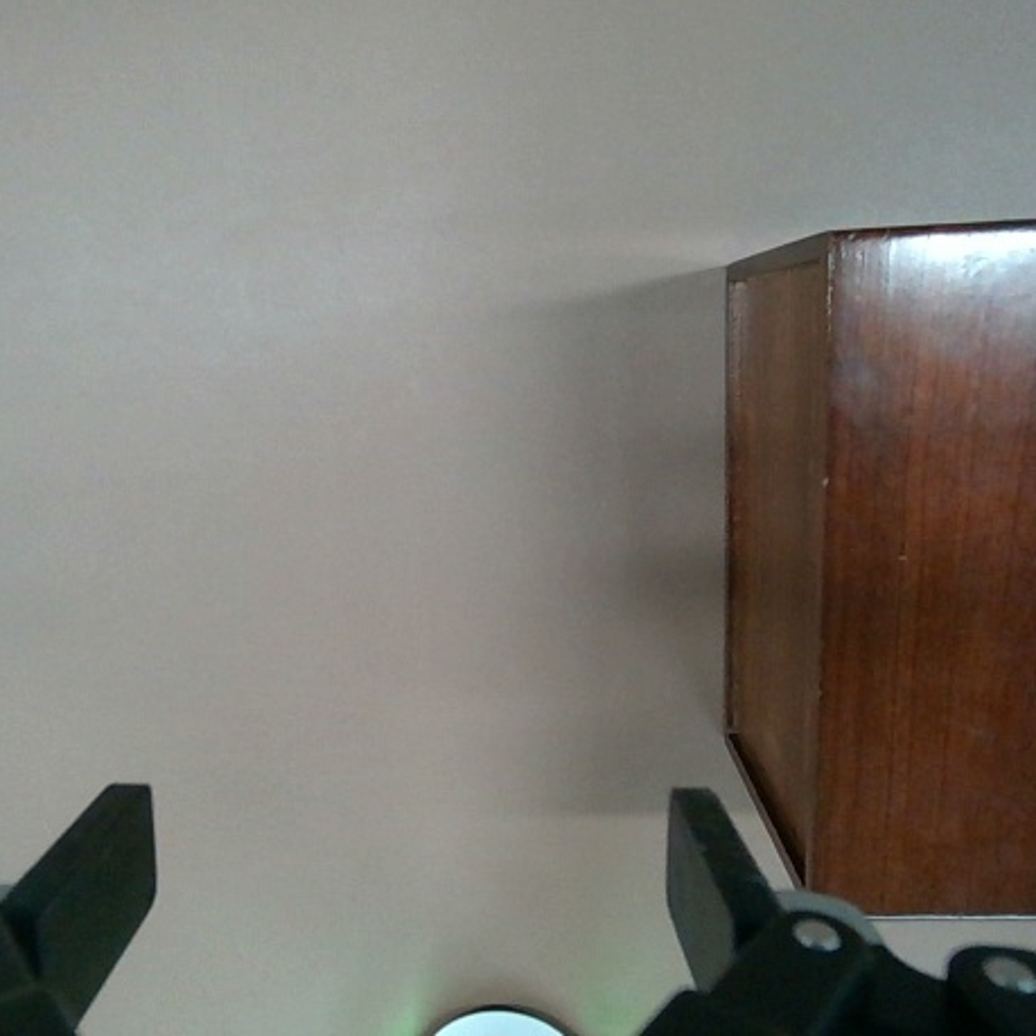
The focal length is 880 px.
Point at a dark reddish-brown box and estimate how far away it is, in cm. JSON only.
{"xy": [978, 563], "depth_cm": 40.8}
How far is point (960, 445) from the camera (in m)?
0.40
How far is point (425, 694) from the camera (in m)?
0.67
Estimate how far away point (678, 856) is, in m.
0.14
